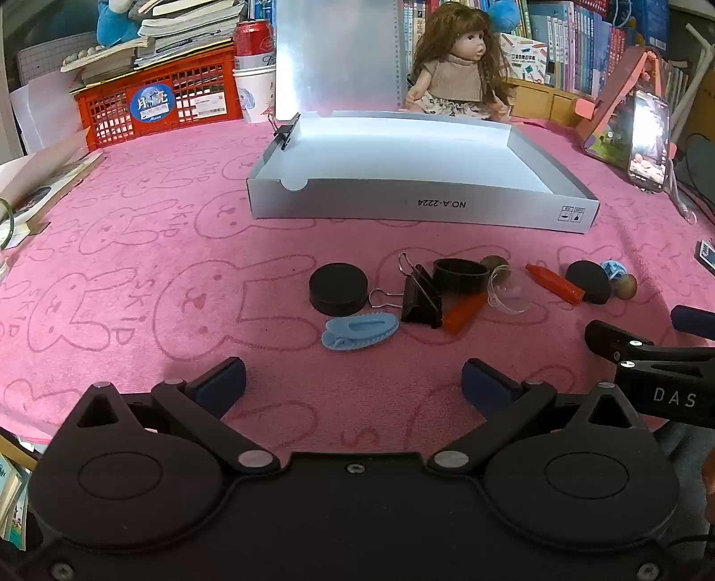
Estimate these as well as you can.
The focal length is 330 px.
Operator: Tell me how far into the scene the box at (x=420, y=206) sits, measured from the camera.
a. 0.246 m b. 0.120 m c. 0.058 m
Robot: a.
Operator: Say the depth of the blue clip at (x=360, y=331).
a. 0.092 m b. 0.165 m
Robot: b.
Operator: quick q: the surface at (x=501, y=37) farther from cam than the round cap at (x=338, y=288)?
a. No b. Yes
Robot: b.
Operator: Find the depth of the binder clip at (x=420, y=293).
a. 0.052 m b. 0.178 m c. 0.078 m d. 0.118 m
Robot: b.
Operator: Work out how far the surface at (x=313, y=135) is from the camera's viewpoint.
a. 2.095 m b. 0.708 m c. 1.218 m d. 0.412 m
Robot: d.
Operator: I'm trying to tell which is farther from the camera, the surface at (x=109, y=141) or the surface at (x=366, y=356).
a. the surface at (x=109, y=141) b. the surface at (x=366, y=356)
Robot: a.
